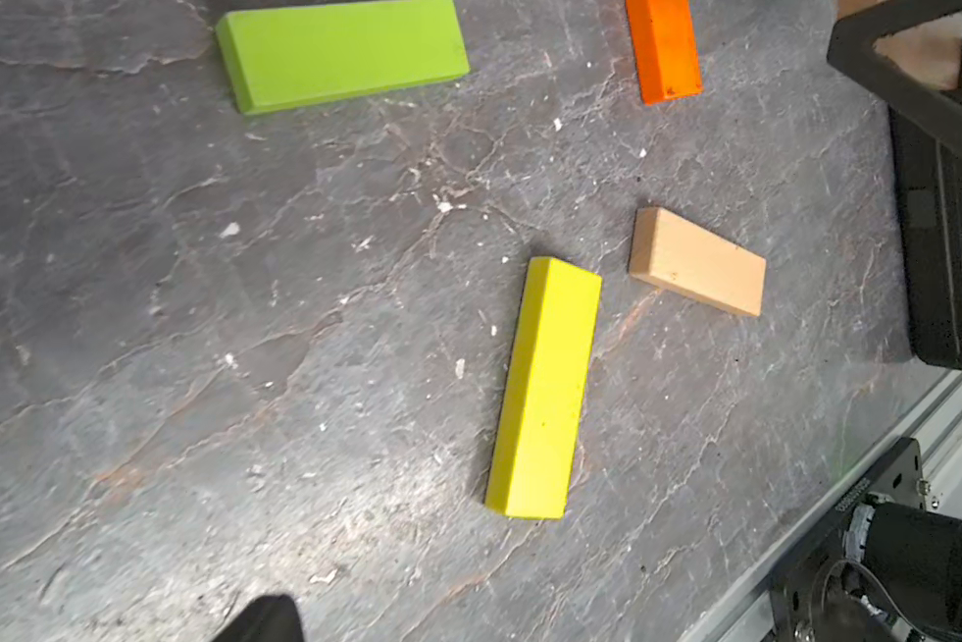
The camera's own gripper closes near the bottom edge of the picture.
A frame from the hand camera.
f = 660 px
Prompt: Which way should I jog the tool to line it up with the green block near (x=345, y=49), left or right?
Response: left

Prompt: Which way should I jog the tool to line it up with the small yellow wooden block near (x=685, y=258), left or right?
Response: right

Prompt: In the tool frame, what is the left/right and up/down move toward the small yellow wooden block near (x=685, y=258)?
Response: 6.2 centimeters to the right and 4.7 centimeters down

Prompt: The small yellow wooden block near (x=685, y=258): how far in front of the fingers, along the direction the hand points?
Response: 20.9 centimeters

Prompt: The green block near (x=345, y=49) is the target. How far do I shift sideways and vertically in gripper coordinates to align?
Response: 6.2 centimeters to the left and 5.3 centimeters up

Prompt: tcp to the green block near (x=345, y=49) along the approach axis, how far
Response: 14.1 centimeters

